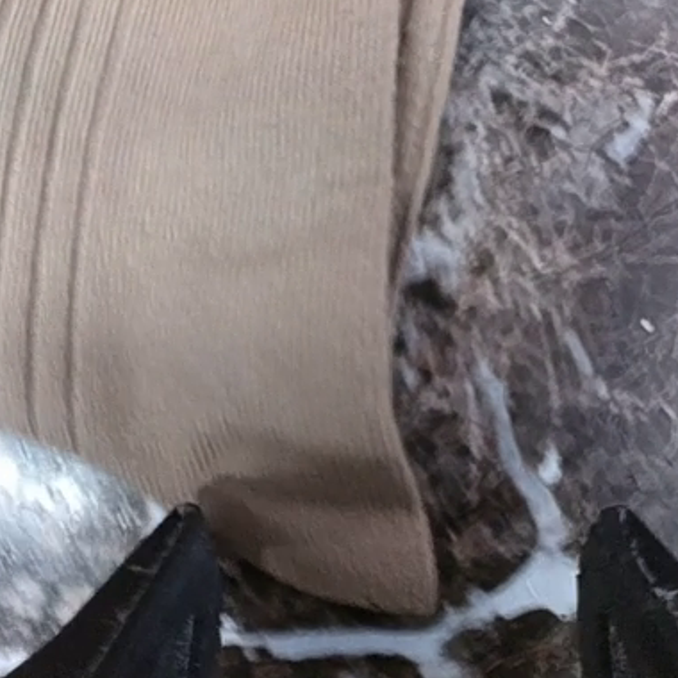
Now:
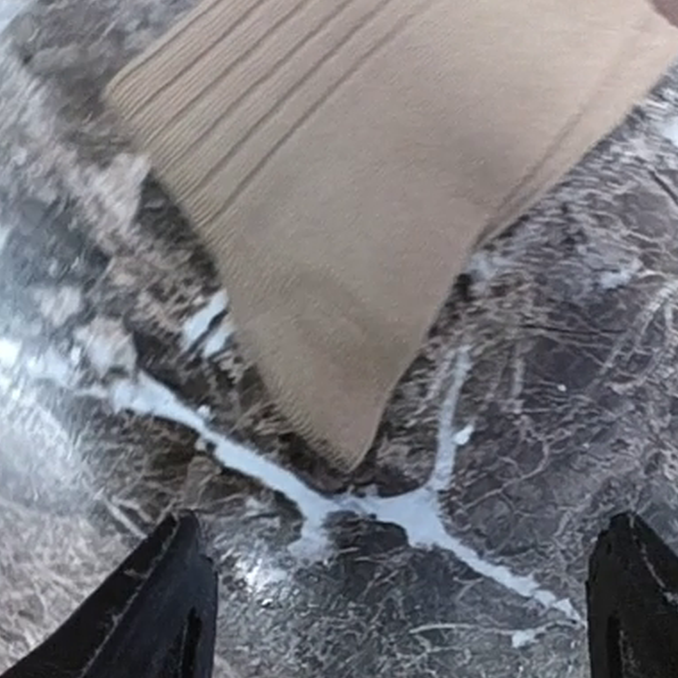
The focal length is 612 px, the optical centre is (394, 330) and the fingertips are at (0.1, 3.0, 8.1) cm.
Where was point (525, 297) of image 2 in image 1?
[521, 248]
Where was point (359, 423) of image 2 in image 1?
[397, 557]
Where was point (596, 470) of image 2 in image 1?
out of view
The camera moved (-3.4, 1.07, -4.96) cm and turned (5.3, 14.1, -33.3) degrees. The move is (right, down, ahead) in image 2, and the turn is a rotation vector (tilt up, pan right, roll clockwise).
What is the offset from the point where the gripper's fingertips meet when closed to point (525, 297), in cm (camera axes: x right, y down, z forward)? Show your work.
Match in image 1: (521, 248)
Lens distortion: small
Without the rotation = (521, 248) rotated by (-5.3, -14.1, 33.3) degrees = (384, 342)
Parallax in x = 384 - 525 = -141 px
Pixels from centre = 384 - 394 = -10 px
Depth = (focal length * move right - pixels from centre * move ahead) / parallax = (612 * (-3.4) - (-10) * (-4.96)) / (-141) = (-2080.8 - 49.6) / (-141) = -2130.4 / (-141) = 15.1 cm
Right of the camera = (x - centre x) * depth / focal length = (525 - 394) * 15.1 / 612 = 3.2 cm
Down from the camera = (y - centre y) * depth / focal length = (297 - 330) * 15.1 / 612 = -0.8 cm
Offset = (right, down, depth) - fingertips = (3.2, -0.8, 15.1) - (0.1, 3.0, 8.1) = (3.1, -3.8, 7.0) cm
Between the fingers? no
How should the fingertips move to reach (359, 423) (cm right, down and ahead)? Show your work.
Match in image 1: (397, 557)
Lens distortion: small
Without the rotation = (397, 557) rotated by (-5.3, -14.1, 33.3) degrees = (92, 551)
Parallax in x = 92 - 359 = -267 px
Pixels from centre = 92 - 394 = -302 px
Depth = (focal length * move right - pixels from centre * move ahead) / parallax = (612 * (-3.4) - (-302) * (-4.96)) / (-267) = (-2080.8 - 1497.92) / (-267) = -3578.72 / (-267) = 13.4 cm
Right of the camera = (x - centre x) * depth / focal length = (359 - 394) * 13.4 / 612 = -0.8 cm
Down from the camera = (y - centre y) * depth / focal length = (423 - 330) * 13.4 / 612 = 2.0 cm
Offset = (right, down, depth) - fingertips = (-0.8, 2.0, 13.4) - (0.1, 3.0, 8.1) = (-0.9, -1.0, 5.3) cm
Between the fingers? no
